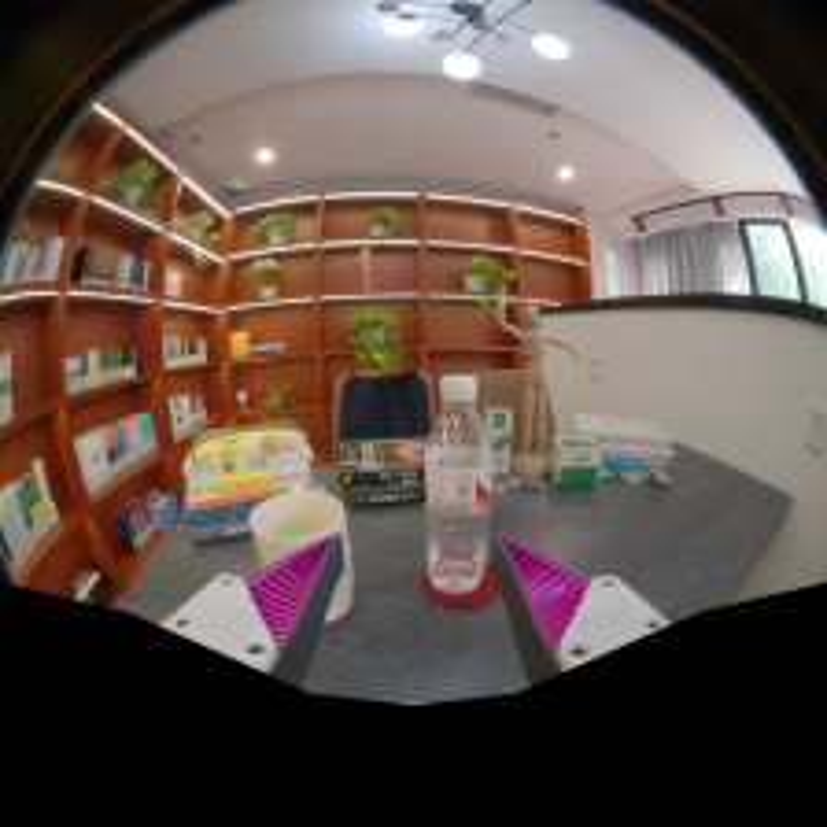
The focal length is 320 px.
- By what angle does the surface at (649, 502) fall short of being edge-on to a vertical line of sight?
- 90°
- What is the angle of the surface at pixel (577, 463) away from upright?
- 1°
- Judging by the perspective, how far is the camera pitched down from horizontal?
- 13°
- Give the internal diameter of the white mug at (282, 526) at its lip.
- 0.079 m
